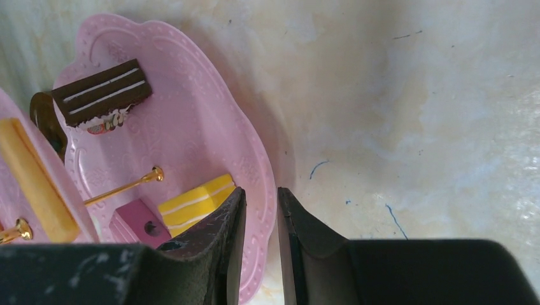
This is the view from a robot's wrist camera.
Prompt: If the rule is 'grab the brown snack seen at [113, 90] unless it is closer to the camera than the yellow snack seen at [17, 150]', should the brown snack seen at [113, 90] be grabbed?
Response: Yes

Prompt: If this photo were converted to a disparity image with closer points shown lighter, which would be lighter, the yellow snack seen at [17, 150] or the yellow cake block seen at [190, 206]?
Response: The yellow snack

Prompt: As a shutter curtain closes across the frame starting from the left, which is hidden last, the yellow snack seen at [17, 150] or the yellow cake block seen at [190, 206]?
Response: The yellow cake block

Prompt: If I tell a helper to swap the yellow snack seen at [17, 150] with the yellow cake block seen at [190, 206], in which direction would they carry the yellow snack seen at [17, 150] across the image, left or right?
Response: Right

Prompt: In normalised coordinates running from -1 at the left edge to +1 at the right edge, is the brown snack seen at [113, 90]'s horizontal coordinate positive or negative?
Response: Negative

